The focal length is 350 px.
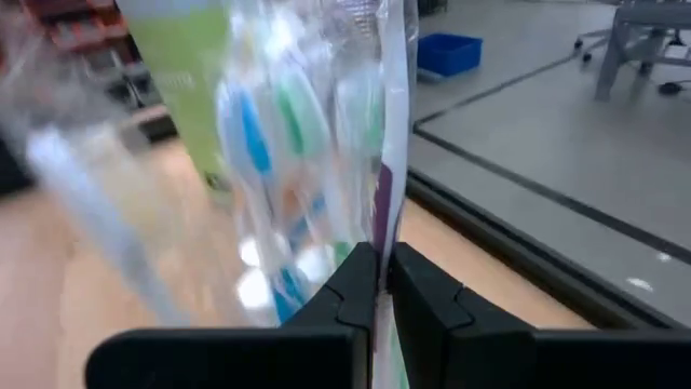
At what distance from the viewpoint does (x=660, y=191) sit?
1486 millimetres

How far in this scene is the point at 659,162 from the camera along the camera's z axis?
5.390 feet

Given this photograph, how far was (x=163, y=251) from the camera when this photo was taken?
0.319 meters

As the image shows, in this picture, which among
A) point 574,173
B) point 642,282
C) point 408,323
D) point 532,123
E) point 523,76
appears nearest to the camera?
point 408,323

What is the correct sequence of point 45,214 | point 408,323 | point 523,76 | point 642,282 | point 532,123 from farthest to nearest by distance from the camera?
point 523,76 → point 532,123 → point 642,282 → point 45,214 → point 408,323

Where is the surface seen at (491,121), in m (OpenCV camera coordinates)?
(0.913, -0.472, 2.192)

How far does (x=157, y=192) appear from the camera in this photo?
0.402 meters

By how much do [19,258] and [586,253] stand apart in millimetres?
1543

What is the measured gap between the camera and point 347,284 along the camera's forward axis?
7.5 cm

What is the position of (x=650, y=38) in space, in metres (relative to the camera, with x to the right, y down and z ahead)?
(1.753, -0.913, 1.995)

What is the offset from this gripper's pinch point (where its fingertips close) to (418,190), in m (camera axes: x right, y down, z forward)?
(0.054, -0.024, 0.207)

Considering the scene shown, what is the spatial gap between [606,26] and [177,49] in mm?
4279

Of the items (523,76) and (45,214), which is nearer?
(45,214)

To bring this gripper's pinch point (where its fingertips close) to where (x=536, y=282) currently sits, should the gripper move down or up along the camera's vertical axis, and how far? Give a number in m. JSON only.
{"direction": "down", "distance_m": 0.040}

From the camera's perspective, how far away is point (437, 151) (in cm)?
200.0

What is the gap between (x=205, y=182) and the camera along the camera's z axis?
1.100ft

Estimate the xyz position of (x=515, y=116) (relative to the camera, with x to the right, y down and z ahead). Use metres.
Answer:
(1.074, -0.512, 2.211)

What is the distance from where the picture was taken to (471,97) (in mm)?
2501

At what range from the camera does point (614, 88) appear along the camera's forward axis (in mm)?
2311

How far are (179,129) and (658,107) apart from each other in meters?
2.678

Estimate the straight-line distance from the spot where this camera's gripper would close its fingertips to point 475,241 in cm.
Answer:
18.8

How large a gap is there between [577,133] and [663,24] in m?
0.646

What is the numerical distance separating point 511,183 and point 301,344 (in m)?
1.829

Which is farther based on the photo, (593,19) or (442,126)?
(593,19)

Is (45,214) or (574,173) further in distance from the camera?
(574,173)

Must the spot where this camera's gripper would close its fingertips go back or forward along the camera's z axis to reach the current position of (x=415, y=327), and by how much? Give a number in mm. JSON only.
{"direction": "back", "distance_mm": 33}

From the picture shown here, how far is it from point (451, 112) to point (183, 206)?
225.4 cm
